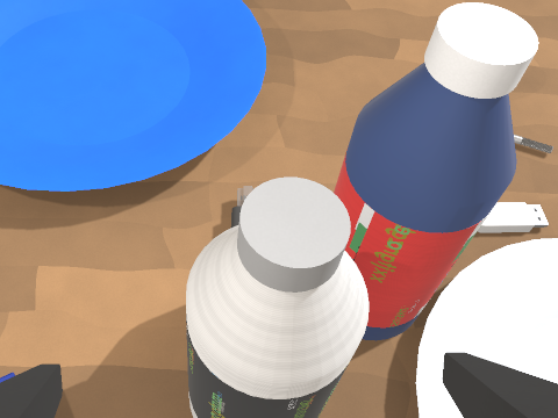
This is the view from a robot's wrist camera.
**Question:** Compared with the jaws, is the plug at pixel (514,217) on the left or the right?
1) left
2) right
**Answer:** 2) right

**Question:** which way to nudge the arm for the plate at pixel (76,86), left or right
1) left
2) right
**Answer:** 1) left

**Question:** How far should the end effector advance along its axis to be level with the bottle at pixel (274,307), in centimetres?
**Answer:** 2.0 centimetres

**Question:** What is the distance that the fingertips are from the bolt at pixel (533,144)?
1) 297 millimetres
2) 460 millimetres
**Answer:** 1) 297 millimetres

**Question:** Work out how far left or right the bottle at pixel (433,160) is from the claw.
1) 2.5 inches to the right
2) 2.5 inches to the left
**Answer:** 1) 2.5 inches to the right

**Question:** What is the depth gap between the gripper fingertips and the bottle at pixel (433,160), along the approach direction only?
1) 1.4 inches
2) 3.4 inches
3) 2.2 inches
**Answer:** 3) 2.2 inches

